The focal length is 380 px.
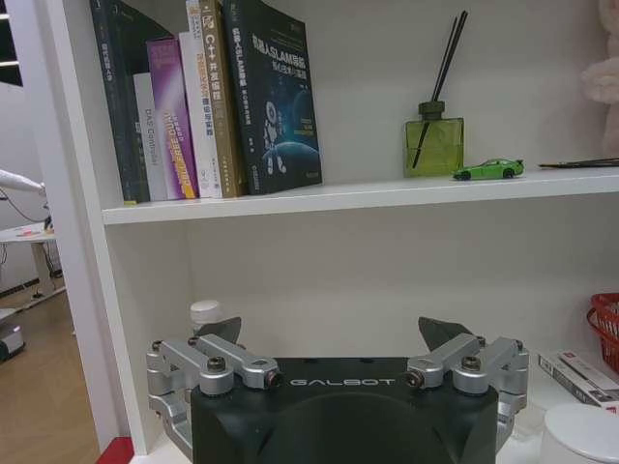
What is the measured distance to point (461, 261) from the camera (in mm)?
680

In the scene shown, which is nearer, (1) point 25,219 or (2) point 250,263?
(2) point 250,263

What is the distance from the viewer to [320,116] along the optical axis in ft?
2.111

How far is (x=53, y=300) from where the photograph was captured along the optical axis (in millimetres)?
3590

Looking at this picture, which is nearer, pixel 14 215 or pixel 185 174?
pixel 185 174

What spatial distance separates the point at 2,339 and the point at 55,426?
1058mm

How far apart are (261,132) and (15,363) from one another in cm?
282.3

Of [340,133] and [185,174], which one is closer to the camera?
[185,174]

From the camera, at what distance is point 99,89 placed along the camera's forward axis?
0.467 metres

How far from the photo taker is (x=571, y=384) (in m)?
0.585

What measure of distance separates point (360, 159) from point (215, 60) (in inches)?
11.63

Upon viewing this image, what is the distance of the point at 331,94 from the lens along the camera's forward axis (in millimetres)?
636

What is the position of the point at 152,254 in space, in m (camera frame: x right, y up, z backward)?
(-0.241, -0.026, -0.574)

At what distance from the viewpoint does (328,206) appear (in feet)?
1.432

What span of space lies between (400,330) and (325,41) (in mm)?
525

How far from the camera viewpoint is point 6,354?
2.459 m

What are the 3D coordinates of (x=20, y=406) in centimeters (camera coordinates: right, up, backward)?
(-150.0, -87.2, -195.2)
